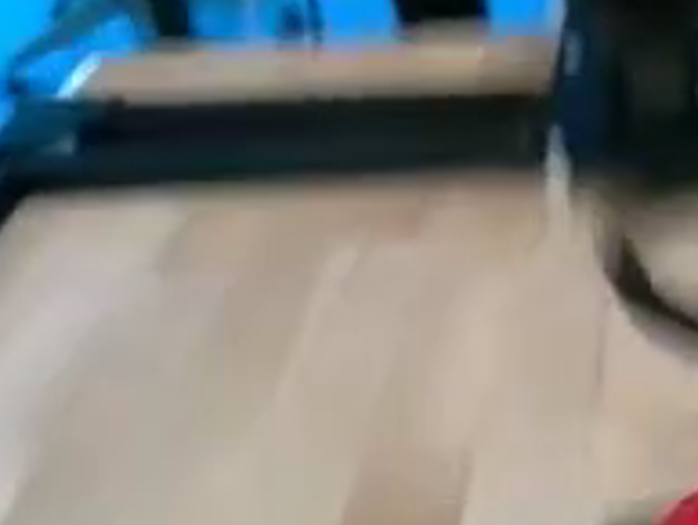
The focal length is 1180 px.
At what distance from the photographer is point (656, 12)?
56.9 centimetres

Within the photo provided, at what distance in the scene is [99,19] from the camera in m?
3.122

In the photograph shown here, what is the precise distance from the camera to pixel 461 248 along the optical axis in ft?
1.943

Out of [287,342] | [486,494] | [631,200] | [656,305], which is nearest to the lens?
[486,494]

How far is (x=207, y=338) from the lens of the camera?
57.4 centimetres

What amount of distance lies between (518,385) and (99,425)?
18.3 centimetres

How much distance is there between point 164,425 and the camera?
0.527 meters

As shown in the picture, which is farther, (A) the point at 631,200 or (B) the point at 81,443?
(A) the point at 631,200

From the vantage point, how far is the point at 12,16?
3306 mm

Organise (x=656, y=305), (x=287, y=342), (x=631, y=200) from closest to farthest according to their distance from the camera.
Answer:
(x=656, y=305)
(x=287, y=342)
(x=631, y=200)

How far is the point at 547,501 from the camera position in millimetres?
439

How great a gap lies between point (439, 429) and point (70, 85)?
1.335ft

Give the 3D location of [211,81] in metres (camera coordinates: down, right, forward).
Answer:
(-0.108, -0.079, 0.769)

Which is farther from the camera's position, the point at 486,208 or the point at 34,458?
the point at 486,208

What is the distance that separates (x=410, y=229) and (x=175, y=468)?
183 mm

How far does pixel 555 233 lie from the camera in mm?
585

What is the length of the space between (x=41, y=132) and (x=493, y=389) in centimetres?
36.1

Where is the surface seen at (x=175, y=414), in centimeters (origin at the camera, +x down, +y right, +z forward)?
(6.7, -7.3, 53.0)

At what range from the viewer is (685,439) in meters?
0.448

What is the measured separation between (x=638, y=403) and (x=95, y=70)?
0.469m

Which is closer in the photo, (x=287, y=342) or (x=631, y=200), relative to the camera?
(x=287, y=342)

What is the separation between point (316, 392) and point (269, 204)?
6.48 inches

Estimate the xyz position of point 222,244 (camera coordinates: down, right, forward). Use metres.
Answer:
(-0.008, -0.062, 0.639)
